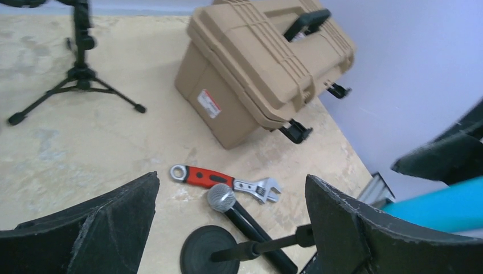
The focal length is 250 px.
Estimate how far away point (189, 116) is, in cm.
54.1
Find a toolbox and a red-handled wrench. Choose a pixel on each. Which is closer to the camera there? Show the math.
Toolbox: pixel (269, 55), depth ~ 41.8 cm
Red-handled wrench: pixel (196, 176), depth ~ 47.2 cm
Compare the depths: 41.8 < 47.2
Closer to the camera: toolbox
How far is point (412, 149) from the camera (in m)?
0.751
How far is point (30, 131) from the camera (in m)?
0.374
